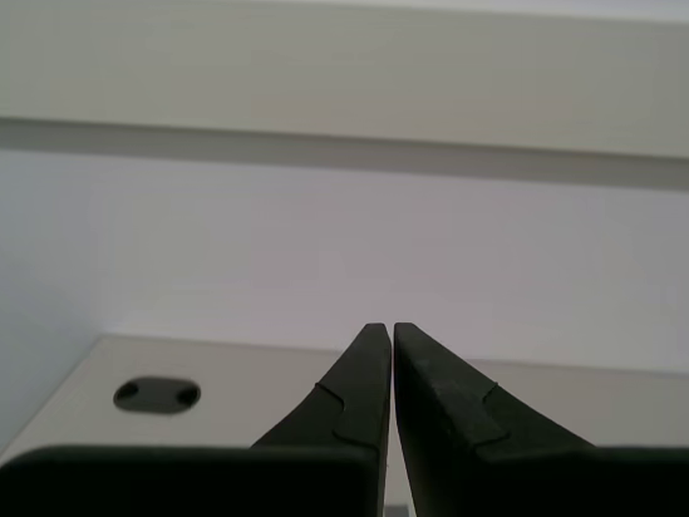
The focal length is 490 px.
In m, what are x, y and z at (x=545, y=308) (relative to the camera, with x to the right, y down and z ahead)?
(0.240, 0.060, 0.593)

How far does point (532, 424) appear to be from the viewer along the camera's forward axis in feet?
0.20

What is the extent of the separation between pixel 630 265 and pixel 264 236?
422mm

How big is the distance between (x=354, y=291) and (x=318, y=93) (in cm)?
23.5

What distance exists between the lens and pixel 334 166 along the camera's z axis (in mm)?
527

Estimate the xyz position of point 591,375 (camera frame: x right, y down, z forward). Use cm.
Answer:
(30.8, 14.6, 61.4)

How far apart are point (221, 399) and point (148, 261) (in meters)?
0.18

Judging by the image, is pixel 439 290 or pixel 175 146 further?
pixel 439 290

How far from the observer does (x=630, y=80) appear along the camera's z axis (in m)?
0.45

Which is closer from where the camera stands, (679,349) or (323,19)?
(323,19)

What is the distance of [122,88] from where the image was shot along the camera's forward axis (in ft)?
1.52

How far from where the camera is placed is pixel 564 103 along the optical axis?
18.24 inches

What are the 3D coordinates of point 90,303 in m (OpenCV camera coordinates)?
(-0.311, 0.055, 0.599)

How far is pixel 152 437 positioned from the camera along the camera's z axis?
0.50 metres

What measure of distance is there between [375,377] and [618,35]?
1.588ft

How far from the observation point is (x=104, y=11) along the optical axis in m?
0.43

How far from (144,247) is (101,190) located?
0.08 meters

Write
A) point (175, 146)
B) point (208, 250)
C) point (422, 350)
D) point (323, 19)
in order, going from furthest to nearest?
point (208, 250) > point (175, 146) > point (323, 19) > point (422, 350)

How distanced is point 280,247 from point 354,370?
0.49m

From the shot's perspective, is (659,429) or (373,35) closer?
(373,35)

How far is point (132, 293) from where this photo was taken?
0.59 meters

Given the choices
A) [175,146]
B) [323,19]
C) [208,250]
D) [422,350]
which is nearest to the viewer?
[422,350]

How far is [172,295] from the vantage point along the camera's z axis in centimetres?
59.4
